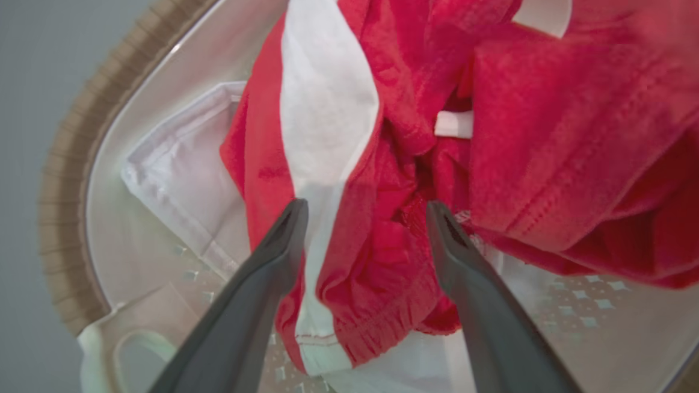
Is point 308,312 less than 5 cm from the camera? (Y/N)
N.
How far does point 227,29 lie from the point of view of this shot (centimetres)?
Approximately 11.0 cm.
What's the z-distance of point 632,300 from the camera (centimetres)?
Maybe 14.0 cm.
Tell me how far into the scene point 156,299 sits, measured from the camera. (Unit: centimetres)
10.9 cm, roughly.
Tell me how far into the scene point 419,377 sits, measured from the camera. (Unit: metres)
0.155 m or so.
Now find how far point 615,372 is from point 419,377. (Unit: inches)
I'd say 3.6 in.
